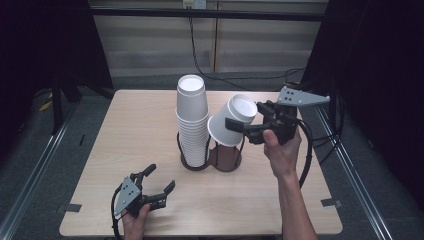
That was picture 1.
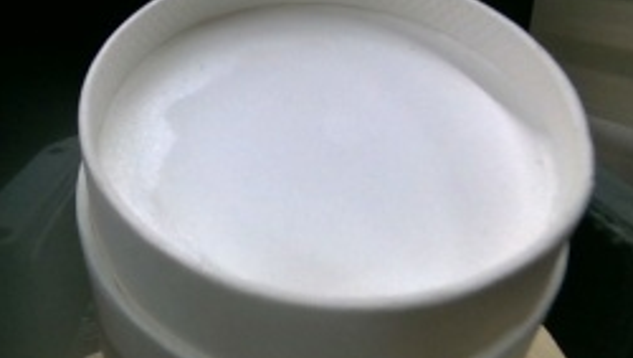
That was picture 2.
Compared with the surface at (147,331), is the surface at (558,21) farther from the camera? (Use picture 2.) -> Yes
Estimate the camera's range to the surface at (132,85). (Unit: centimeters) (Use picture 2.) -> 7.9 cm
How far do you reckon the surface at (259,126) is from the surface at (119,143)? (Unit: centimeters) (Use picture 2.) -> 2.0 cm
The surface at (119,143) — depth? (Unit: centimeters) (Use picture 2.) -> 7.3 cm
